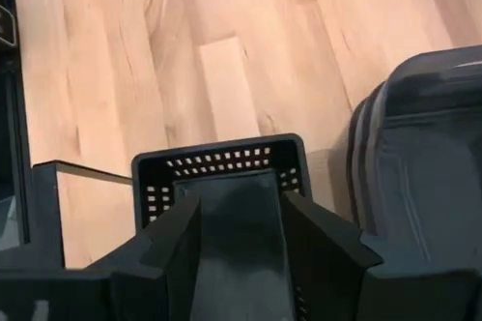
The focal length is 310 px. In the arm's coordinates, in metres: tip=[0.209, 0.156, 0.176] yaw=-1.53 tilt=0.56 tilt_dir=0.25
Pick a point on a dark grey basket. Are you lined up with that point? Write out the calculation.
Dark grey basket: at (450, 167)
Where the gripper would land: (252, 205)
Offset right in the picture: about 0.174 m
Offset up in the picture: about 0.033 m
Picture right, in the arm's axes = (cos(yaw), sin(yaw)) = (cos(-1.53), sin(-1.53)) = (0.041, -0.999)
Picture up, in the arm's axes = (-sin(yaw), cos(yaw)) = (0.999, 0.041)
Move = offset right * picture right + offset up * picture up = 0.174 * (0.041, -0.999) + 0.033 * (0.999, 0.041) = (0.040, -0.172) m
Target = tip + move = (0.209, 0.156) + (0.040, -0.172) = (0.249, -0.016) m
Length of the move = sqrt(0.040^2 + (-0.172)^2) = 0.177 m
Lined up (within 0.02 m)? 0.177 >= 0.02, so no
